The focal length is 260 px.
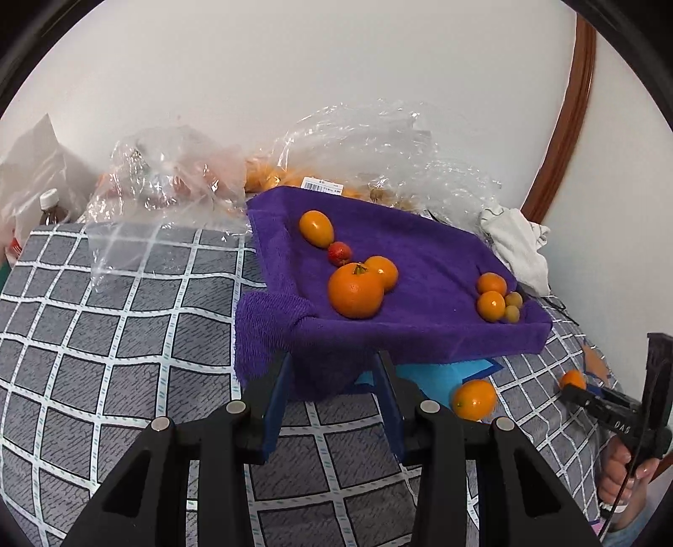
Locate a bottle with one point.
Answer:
(51, 208)

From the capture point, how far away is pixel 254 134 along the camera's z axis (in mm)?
342

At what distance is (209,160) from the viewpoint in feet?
0.822

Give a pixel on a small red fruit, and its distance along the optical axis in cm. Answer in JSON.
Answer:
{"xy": [339, 252], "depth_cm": 23.2}

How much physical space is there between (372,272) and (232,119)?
0.340 metres

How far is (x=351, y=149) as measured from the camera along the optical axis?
1.198ft

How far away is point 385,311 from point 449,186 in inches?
13.48

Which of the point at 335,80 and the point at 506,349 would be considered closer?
the point at 506,349

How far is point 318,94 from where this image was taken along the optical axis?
0.324 m

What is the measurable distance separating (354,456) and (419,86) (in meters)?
0.530

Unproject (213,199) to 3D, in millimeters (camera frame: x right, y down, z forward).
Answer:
(-119, -92, 226)

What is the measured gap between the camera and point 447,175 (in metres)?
0.410

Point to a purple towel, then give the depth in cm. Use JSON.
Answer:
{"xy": [421, 253], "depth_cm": 31.8}

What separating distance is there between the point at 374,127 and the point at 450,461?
446 mm

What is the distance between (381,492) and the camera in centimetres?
10.4

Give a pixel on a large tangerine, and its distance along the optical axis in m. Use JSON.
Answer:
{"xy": [355, 290], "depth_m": 0.177}

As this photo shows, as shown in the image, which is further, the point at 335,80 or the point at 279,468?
the point at 335,80

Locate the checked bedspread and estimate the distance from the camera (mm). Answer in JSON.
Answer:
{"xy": [125, 336], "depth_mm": 123}

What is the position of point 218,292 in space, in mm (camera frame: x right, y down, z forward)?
(-81, 0, 172)

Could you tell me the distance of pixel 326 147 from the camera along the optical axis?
13.79 inches

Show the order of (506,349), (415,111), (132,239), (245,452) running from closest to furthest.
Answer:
(245,452) < (132,239) < (506,349) < (415,111)

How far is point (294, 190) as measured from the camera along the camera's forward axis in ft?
0.908
